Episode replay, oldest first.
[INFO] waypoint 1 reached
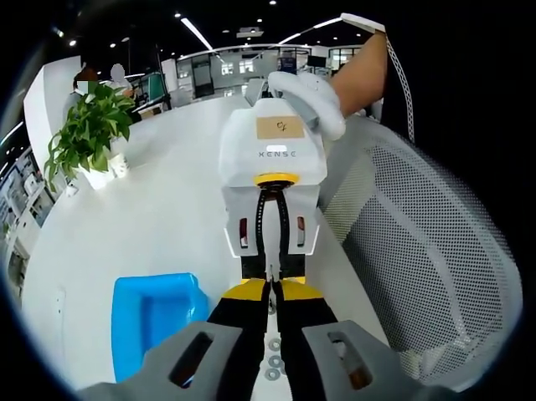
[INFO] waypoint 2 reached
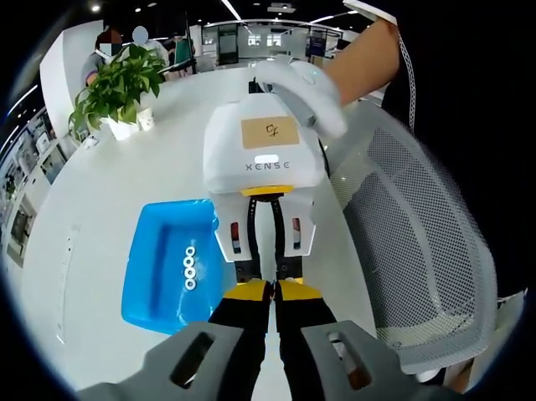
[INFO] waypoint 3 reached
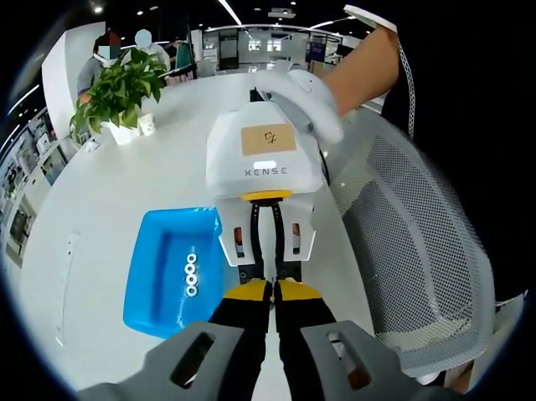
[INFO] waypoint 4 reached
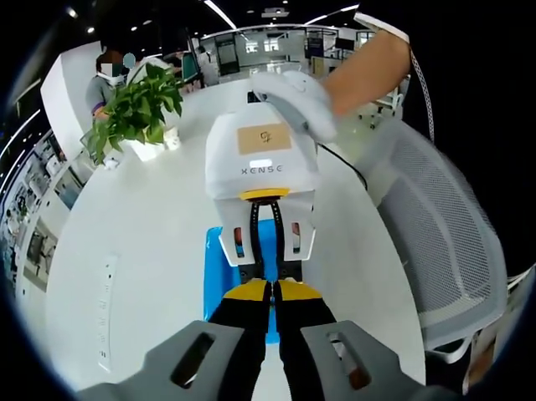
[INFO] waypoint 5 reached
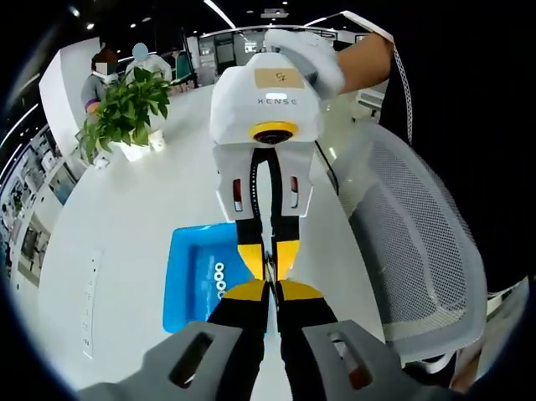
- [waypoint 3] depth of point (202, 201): 296 millimeters
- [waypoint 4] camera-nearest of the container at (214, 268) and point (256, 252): point (256, 252)
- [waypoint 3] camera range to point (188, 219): 227 millimeters
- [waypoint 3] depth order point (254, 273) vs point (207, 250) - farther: point (207, 250)
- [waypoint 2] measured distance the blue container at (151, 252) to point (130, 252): 46 millimeters
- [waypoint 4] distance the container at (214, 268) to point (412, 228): 349 millimeters
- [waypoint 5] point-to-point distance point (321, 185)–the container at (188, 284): 325 millimeters
